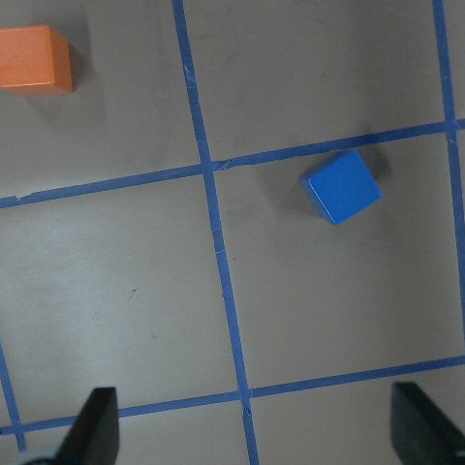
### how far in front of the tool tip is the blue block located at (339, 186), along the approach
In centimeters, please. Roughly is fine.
24

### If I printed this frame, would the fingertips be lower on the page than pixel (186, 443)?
no

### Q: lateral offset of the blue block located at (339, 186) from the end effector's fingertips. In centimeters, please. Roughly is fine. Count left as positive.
-9

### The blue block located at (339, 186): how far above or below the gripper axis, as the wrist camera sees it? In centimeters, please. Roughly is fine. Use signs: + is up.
7

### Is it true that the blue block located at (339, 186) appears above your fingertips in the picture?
yes

